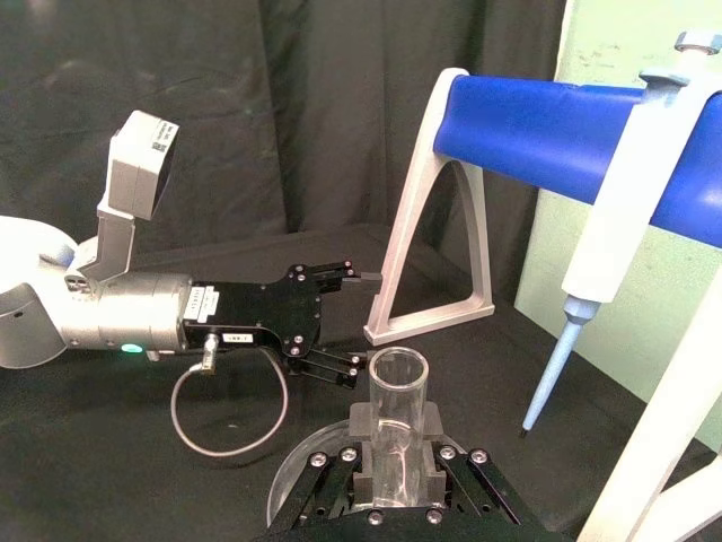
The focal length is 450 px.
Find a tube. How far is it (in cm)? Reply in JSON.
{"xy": [397, 369], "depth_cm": 14.3}
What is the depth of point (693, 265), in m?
0.621
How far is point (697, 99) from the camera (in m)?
0.210
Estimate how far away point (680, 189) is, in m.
0.226
